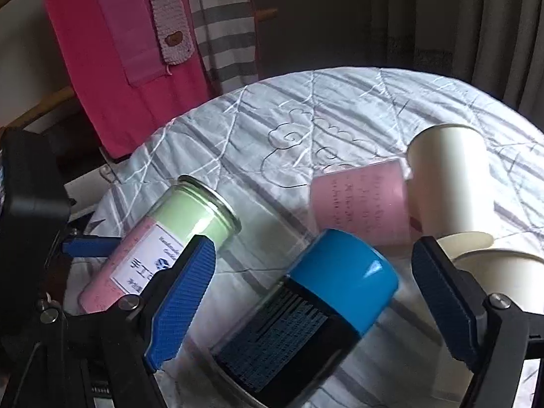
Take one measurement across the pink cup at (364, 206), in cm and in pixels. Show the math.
Real size ≈ 6.4 cm
Endpoints: (314, 214), (407, 200)
Size in the image = √((407 − 314)² + (214 − 200)²) = 94 px
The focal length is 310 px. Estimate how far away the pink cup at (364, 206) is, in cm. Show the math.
Distance = focal length × real size / size in the image = 310 × 6.4 / 94 = 21.1 cm
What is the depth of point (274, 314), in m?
0.144
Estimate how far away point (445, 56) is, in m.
0.906
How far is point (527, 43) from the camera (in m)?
0.560
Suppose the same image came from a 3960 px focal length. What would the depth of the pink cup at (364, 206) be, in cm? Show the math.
Distance = focal length × real size / size in the image = 3960 × 6.4 / 94 = 269.6 cm
